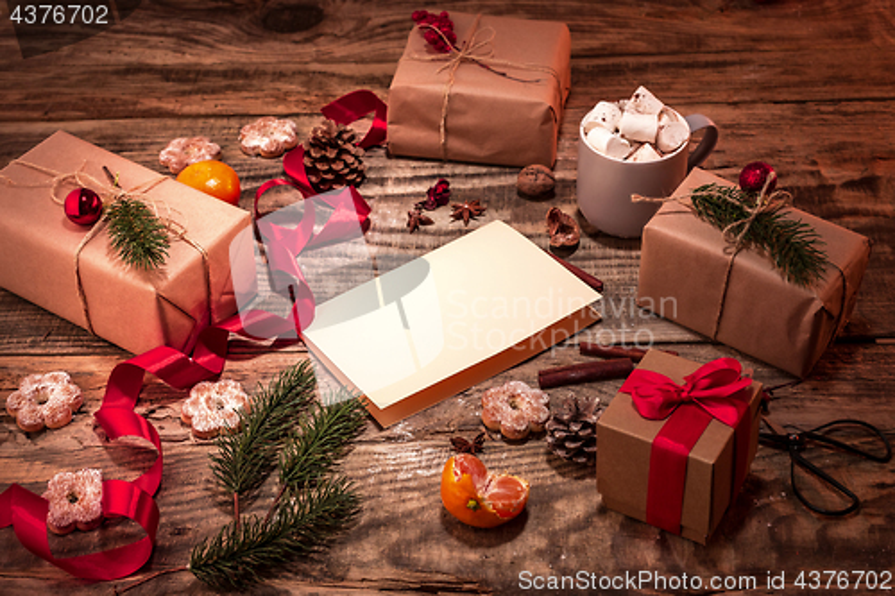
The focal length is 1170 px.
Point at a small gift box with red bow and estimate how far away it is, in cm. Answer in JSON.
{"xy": [679, 442], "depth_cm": 75.9}
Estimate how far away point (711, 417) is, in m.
0.774
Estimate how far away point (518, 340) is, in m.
0.913
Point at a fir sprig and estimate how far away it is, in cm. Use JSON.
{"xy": [274, 536], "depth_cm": 79.7}
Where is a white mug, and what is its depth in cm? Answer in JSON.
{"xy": [634, 181], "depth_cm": 94.5}
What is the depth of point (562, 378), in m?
0.894
